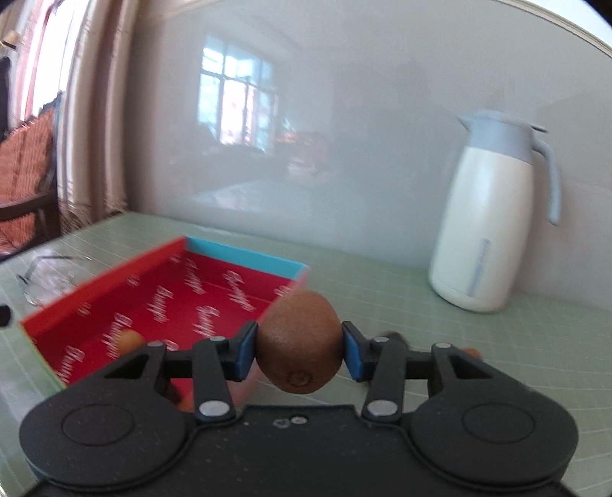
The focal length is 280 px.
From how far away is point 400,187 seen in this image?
43.7cm

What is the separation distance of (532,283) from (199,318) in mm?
532

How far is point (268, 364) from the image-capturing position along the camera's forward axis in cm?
11.2

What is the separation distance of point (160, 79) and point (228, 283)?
1.847 ft

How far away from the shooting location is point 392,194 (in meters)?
0.446

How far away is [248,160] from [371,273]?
1.025 feet

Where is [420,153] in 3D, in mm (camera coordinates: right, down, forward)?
(194, -172, 405)

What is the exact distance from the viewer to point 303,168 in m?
0.486

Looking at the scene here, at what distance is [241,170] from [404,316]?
402 mm

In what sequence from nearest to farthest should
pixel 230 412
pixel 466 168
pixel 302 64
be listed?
pixel 230 412 → pixel 466 168 → pixel 302 64

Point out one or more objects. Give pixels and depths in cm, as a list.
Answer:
- tabletop (459, 332): 29.0 cm
- red box (183, 301): 30.2 cm
- kiwi (299, 340): 10.9 cm

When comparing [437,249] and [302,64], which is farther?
[302,64]

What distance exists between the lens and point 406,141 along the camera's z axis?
40.8 centimetres

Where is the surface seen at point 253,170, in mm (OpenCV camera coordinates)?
(-90, -172, 523)

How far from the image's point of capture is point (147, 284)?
0.285m

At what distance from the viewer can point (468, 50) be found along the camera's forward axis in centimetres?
30.7

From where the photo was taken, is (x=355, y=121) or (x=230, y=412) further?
(x=355, y=121)

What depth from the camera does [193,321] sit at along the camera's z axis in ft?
0.897
